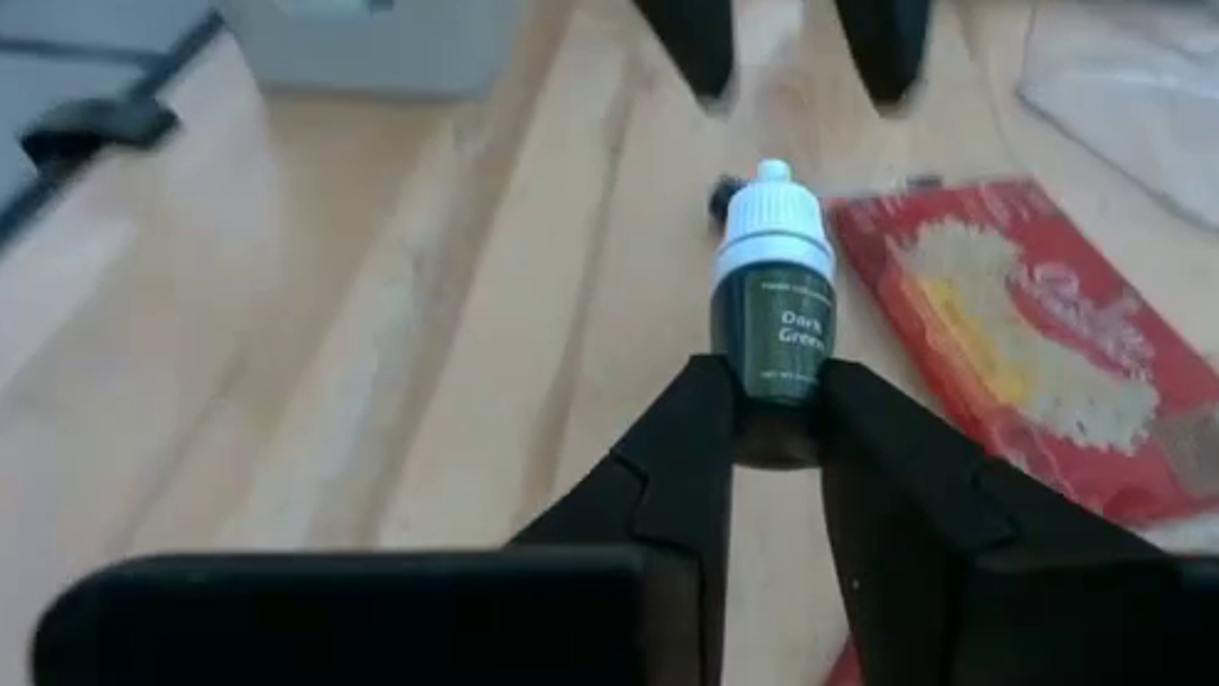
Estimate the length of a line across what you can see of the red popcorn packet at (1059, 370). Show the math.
True size ≈ 15.9 cm
Opposite edges: (889, 195), (1197, 512)
Size in pixels = √((1197 - 889)² + (512 - 195)²) = 442 px
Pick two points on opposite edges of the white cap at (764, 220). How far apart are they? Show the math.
True size ≈ 1.5 cm
Opposite edges: (726, 222), (822, 218)
Size in pixels = √((822 - 726)² + (222 - 218)²) = 96 px
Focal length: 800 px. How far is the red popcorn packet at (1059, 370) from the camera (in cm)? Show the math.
Distance = focal length · true size / size in pixels = 800 · 15.9 / 442 = 28.8 cm
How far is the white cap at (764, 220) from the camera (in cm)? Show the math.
Distance = focal length · true size / size in pixels = 800 · 1.5 / 96 = 12.5 cm
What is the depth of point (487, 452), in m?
0.259
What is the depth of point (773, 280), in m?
0.114
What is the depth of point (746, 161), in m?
0.379
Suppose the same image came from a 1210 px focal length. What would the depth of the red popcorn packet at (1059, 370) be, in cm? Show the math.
Distance = focal length · true size / size in pixels = 1210 · 15.9 / 442 = 43.5 cm
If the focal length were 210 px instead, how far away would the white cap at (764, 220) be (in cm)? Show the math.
Distance = focal length · true size / size in pixels = 210 · 1.5 / 96 = 3.3 cm
